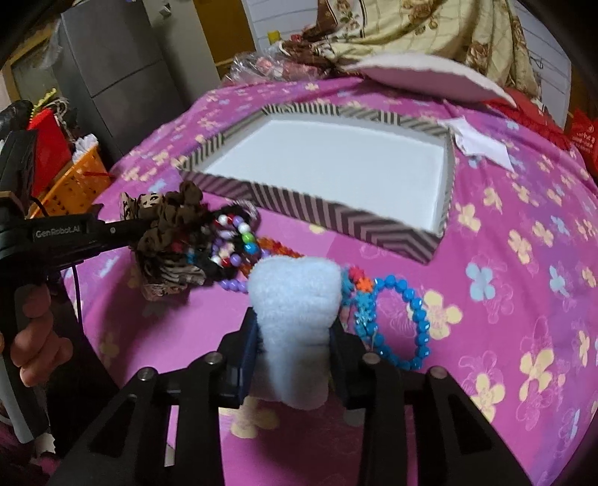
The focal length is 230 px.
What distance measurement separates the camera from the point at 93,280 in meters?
0.241

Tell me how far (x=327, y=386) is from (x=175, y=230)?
15.7 cm

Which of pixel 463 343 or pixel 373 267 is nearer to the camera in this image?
pixel 463 343

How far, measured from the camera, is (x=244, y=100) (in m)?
0.566

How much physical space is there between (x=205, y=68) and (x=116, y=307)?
66.21 inches

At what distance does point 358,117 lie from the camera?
30.2cm

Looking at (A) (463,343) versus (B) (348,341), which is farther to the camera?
(A) (463,343)

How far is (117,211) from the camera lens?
1.101 feet

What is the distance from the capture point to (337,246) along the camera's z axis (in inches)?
7.67

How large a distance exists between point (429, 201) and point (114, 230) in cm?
28.8

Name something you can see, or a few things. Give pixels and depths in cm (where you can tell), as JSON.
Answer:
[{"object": "shallow rectangular cardboard tray", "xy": [336, 221], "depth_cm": 18.8}, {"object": "fluffy plush band", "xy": [295, 299]}, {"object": "cloth-covered tabletop", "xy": [523, 232]}, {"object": "round-bead bracelet", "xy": [415, 318]}]

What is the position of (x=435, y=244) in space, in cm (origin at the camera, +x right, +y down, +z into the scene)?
(10.6, -0.8, 14.1)

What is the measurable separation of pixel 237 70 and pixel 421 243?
37.69 inches

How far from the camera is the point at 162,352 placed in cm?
16.5

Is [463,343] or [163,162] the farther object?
[163,162]

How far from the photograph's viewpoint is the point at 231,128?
334 millimetres

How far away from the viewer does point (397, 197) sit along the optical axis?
21.3 centimetres

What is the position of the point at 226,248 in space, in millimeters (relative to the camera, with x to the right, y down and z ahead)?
(-52, -7, 189)
